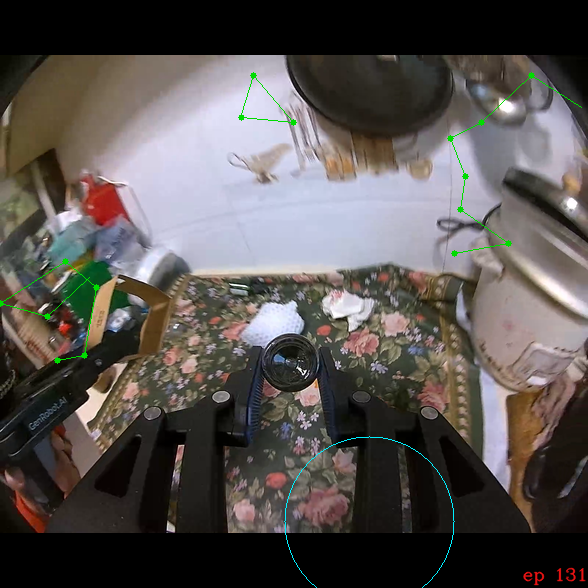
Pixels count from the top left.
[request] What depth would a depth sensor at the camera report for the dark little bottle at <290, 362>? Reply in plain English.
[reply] 0.120 m or so.
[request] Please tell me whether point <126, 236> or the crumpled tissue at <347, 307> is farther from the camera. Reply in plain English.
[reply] Point <126, 236> lies farther out.
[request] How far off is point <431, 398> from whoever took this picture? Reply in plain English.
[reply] Roughly 0.258 m.
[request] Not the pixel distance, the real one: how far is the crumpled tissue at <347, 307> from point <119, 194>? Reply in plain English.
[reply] That's roughly 0.735 m.
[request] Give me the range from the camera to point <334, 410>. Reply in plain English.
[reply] That's 0.074 m.
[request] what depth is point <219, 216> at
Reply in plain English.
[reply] 0.479 m or so.
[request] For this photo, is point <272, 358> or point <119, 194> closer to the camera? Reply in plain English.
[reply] Point <272, 358> is closer to the camera.
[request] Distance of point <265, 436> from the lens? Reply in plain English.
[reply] Point <265, 436> sits about 0.287 m away.
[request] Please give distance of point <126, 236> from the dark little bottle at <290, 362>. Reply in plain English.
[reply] It comes to 0.640 m.
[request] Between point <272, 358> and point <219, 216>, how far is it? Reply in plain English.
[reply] Approximately 0.447 m.
